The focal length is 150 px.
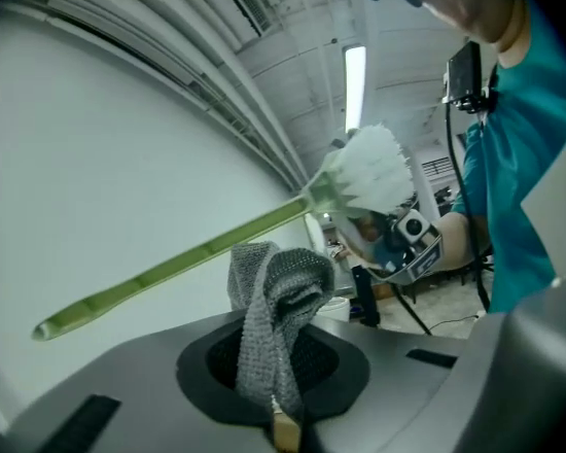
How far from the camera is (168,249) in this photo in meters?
0.60

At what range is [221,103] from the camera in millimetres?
1139

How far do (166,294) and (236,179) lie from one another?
45.72 inches

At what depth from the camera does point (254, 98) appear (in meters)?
1.12

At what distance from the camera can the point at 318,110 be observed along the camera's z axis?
5.856 feet

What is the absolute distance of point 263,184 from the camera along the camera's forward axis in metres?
2.07

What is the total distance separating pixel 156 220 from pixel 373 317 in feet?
7.73

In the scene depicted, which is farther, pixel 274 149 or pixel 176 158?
pixel 274 149

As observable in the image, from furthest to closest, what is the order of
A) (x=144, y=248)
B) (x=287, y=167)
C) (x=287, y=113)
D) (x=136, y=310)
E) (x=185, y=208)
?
(x=287, y=167), (x=287, y=113), (x=185, y=208), (x=144, y=248), (x=136, y=310)

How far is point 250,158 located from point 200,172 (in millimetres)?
1089

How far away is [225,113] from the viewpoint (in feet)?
4.35

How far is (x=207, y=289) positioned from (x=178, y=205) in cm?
49.5

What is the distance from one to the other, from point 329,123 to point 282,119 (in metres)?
0.72

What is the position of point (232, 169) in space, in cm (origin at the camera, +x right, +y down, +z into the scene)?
(-47.8, -55.2, 138.6)

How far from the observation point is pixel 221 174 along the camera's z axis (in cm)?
119.9

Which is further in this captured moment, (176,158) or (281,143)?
(281,143)

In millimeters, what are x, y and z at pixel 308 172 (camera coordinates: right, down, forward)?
(552, -1160, 3258)

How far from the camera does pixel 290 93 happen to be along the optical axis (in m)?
1.47

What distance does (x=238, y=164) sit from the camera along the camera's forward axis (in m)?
1.53

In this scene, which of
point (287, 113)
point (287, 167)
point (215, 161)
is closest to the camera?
point (215, 161)

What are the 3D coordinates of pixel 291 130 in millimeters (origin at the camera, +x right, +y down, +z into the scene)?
(150, -1392, 2061)

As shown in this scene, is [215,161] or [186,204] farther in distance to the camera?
[215,161]

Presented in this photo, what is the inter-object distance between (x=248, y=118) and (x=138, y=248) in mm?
1449
